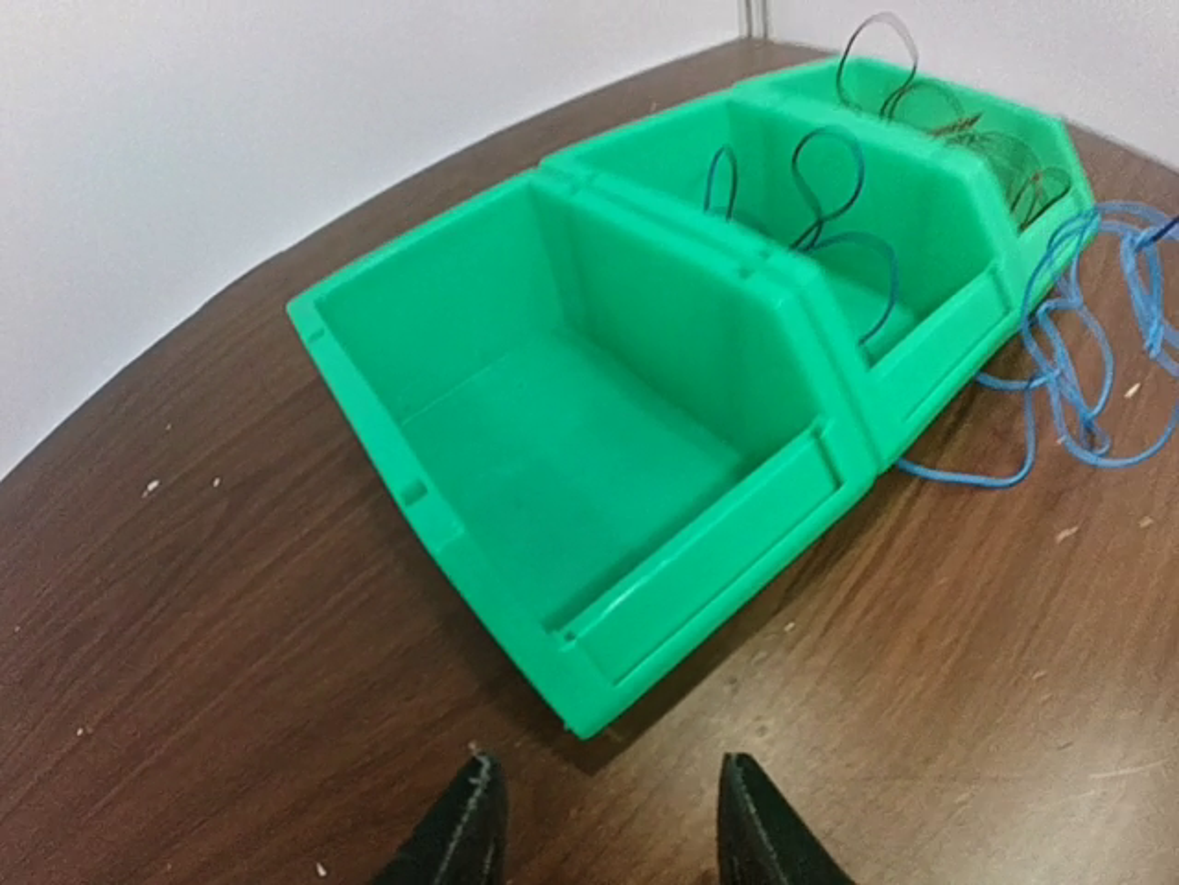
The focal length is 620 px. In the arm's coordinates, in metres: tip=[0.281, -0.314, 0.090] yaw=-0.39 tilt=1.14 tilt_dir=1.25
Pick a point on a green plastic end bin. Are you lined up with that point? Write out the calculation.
Green plastic end bin: pixel (603, 419)
Going straight down, the gripper lands at: (656, 832)
Offset right in the picture ≈ -0.014 m
Offset up in the picture ≈ 0.155 m
Picture right, in the arm's axes = (cos(yaw), sin(yaw)) = (cos(-0.39), sin(-0.39)) = (0.925, -0.380)
Picture up, in the arm's axes = (-sin(yaw), cos(yaw)) = (0.380, 0.925)
Move = offset right × picture right + offset up × picture up = -0.014 × (0.925, -0.380) + 0.155 × (0.380, 0.925) = (0.046, 0.149) m
Target = tip + move = (0.281, -0.314) + (0.046, 0.149) = (0.327, -0.165) m
Length of the move = √(0.046² + 0.149²) = 0.156 m
Lined up (within 0.02 m)? 0.156 ≥ 0.02, so no
